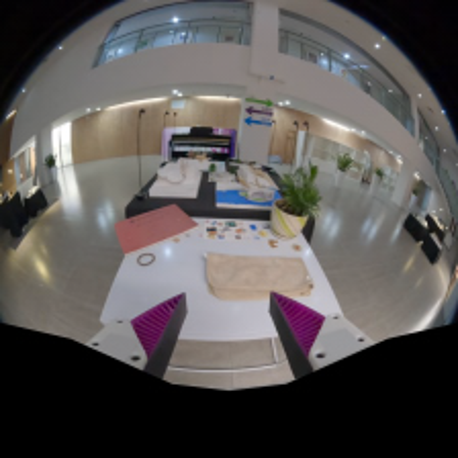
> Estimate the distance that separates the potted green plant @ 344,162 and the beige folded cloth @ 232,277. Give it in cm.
About 515.4 cm.
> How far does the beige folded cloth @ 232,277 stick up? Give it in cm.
About 2.8 cm.
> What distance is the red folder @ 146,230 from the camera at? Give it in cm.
About 77.3 cm.
